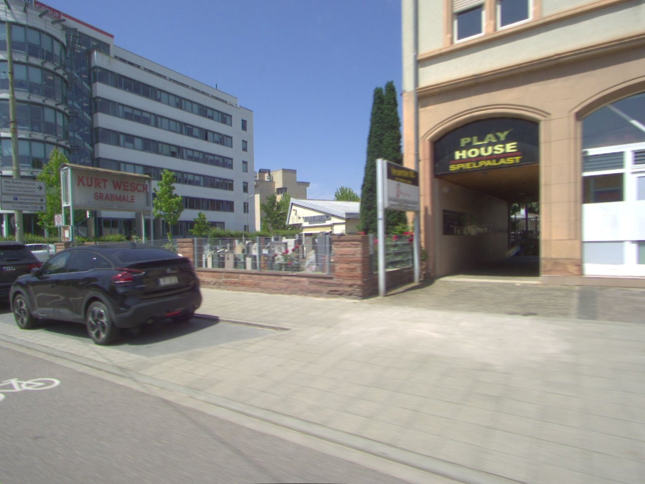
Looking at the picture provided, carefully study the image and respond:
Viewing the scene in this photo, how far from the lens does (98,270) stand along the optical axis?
241 inches

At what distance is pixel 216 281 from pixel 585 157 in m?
9.36

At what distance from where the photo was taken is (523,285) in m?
9.47

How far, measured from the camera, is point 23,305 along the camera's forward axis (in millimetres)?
7315

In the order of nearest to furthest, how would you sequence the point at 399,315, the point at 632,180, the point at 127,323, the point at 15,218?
the point at 127,323
the point at 399,315
the point at 632,180
the point at 15,218

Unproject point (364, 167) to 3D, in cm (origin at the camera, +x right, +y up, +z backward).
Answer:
(118, 203, -1139)

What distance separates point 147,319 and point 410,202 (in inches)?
260

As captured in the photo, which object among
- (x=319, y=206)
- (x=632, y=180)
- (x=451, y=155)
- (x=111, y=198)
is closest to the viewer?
(x=632, y=180)

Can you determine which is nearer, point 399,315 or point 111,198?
point 399,315

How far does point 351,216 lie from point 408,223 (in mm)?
14307

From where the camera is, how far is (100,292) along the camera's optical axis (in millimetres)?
5800

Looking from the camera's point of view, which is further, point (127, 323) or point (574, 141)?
point (574, 141)

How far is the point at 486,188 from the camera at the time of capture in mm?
14011

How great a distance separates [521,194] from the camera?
15.7m

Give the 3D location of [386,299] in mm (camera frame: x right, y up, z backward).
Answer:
(1368, -1190, -8581)

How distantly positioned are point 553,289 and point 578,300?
111 cm

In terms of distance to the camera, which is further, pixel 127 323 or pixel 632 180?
pixel 632 180

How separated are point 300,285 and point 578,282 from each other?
607cm

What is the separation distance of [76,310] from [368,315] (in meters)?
4.97

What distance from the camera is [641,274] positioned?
8724 millimetres

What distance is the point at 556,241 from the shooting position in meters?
9.27

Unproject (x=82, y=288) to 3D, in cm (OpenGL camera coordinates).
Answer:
(-386, -73, -613)

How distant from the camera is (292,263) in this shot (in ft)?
32.6
